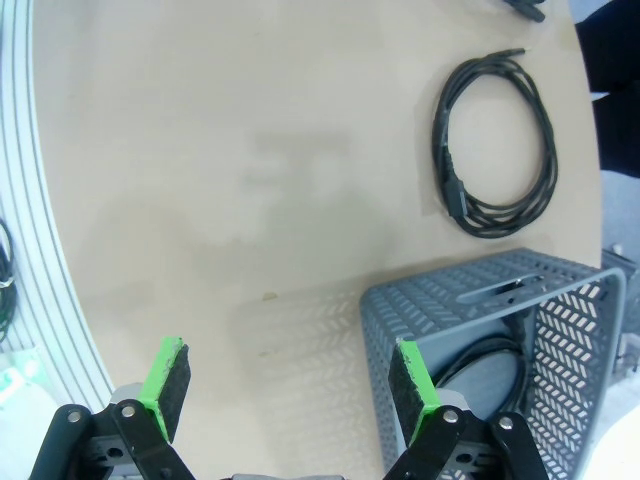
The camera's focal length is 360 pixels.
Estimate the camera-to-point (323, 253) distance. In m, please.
0.323 m
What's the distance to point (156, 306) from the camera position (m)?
0.292 m
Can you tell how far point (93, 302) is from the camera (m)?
0.284 m
